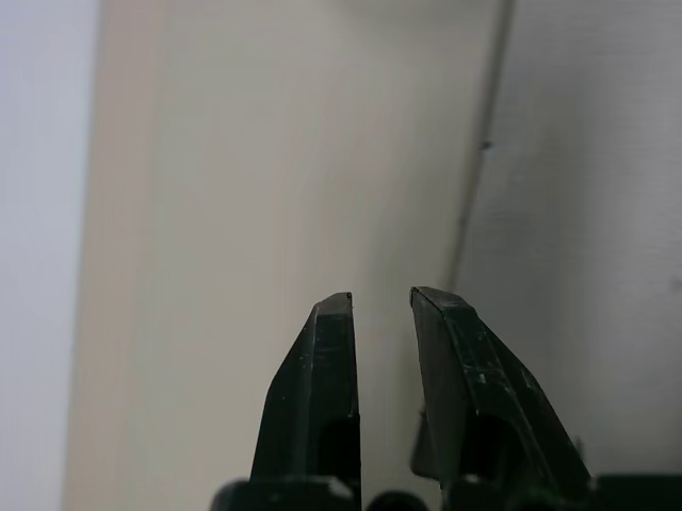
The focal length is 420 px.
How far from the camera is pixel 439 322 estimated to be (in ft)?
0.27

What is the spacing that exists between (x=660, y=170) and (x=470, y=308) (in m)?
0.06

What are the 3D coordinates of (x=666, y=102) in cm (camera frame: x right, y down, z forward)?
(7.6, -3.6, 9.7)

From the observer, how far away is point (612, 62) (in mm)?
103

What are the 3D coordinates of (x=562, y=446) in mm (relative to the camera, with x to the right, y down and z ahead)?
(32, 28, 60)

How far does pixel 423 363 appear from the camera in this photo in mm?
91

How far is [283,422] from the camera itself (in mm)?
62

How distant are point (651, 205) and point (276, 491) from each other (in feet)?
0.34

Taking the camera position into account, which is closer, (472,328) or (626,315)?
(472,328)

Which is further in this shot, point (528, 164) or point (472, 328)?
point (528, 164)

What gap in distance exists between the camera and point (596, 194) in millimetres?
106

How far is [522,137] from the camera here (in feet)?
0.39

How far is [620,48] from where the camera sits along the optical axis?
0.10m

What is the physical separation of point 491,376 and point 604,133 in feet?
0.25

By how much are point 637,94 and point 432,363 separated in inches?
3.26

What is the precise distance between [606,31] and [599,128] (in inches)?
0.95

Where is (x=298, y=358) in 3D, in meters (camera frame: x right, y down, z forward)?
(-0.008, 0.018, 0.073)

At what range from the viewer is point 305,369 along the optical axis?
0.229ft

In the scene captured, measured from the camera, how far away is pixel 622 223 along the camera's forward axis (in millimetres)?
103
